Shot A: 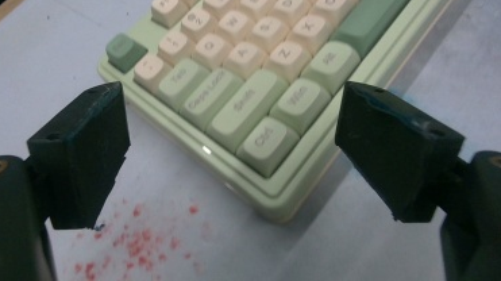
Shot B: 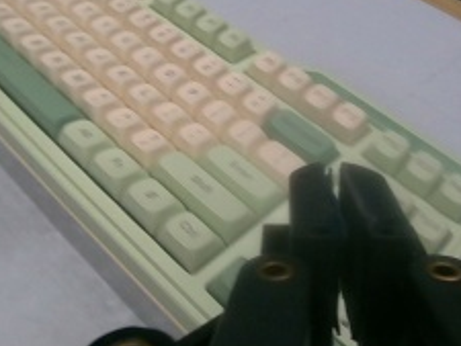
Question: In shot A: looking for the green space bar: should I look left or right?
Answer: right

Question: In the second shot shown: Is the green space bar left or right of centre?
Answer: left

